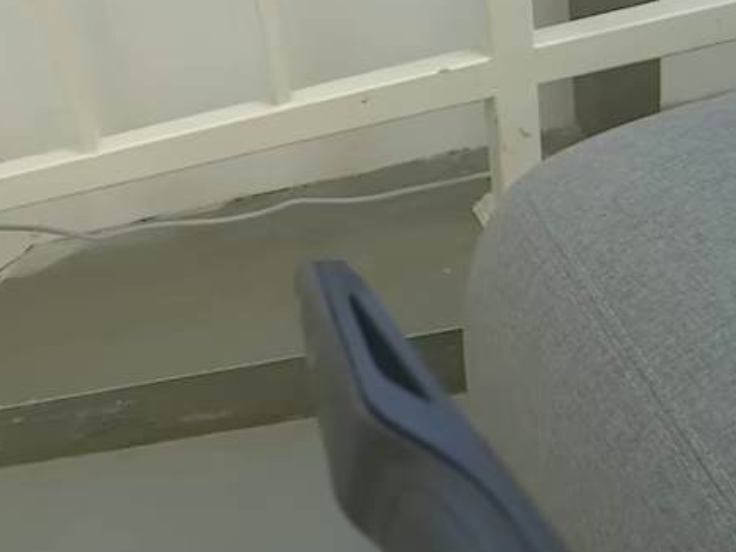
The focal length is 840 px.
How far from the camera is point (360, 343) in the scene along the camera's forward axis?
97mm

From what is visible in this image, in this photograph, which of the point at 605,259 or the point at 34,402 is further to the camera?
the point at 34,402

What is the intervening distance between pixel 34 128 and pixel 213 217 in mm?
259

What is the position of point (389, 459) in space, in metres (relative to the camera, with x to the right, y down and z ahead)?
(0.002, 0.018, 0.087)

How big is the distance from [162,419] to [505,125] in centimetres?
42.1

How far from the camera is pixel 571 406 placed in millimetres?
384

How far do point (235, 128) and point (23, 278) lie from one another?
1.246 feet

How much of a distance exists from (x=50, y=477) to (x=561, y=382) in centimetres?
55.5

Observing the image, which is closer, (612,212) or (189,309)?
(612,212)

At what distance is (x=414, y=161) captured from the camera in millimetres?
1035

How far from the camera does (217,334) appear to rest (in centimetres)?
81.4

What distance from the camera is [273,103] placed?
0.796m

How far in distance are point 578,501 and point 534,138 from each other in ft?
1.735

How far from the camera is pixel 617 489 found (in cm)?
34.5

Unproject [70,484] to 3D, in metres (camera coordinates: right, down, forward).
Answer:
(-0.274, 0.202, 0.762)

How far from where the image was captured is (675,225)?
0.400m

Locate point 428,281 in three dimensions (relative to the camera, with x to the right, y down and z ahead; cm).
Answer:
(5.2, 0.4, 83.8)

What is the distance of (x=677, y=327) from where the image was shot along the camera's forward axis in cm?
36.0

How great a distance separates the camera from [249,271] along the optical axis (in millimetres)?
896

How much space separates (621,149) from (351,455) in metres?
0.403

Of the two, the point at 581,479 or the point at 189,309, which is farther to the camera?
the point at 189,309
